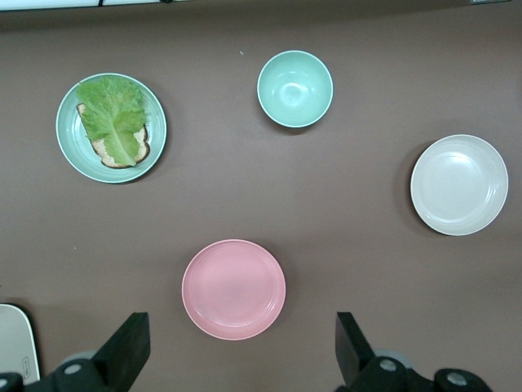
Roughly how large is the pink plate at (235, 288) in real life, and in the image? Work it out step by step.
Physical size ≈ 19.9 cm
Opposite edges: (181, 289), (285, 289)
Size in pixels = 285 - 181 = 104 px
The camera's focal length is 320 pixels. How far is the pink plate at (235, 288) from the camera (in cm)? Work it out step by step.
Distance from the camera = focal length * physical size / size in pixels = 320 * 19.9 / 104 = 61.2 cm
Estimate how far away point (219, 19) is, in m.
0.593
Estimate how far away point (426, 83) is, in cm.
61.5
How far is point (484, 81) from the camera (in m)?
0.619
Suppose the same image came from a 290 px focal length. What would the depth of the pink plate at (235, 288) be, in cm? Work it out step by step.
Distance from the camera = focal length * physical size / size in pixels = 290 * 19.9 / 104 = 55.5 cm
